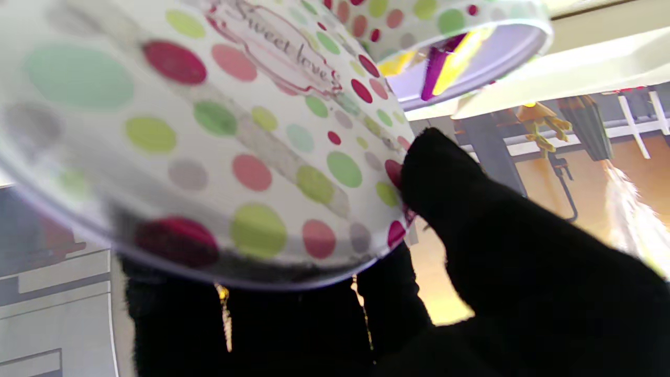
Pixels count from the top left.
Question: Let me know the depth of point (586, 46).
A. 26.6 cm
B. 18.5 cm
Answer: A

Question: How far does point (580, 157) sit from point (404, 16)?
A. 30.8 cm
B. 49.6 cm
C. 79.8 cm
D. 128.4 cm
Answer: C

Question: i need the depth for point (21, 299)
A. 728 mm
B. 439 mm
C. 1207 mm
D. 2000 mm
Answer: B

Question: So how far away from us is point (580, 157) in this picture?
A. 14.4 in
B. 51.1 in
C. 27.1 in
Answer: C

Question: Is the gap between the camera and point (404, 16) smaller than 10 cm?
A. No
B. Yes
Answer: A

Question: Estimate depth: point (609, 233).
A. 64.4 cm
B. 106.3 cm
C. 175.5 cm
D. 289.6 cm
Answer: A

